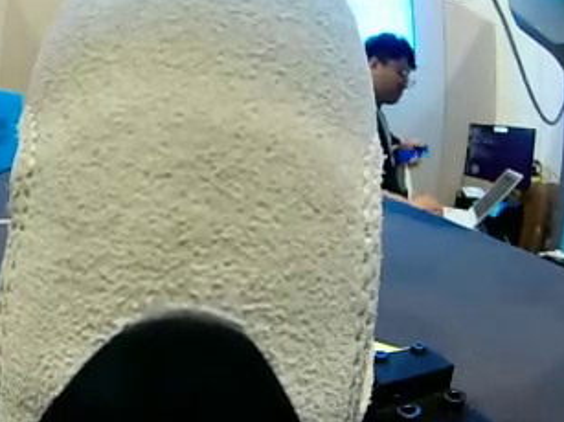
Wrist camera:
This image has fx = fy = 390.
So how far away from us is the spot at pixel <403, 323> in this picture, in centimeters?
Around 21 cm.
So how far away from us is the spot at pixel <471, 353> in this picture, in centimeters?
Around 18 cm.
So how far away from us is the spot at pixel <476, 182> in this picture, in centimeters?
Around 246 cm.
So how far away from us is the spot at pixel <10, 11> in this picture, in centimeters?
Around 193 cm.
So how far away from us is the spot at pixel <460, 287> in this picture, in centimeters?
Around 27 cm.
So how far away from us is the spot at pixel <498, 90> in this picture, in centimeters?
Around 267 cm.
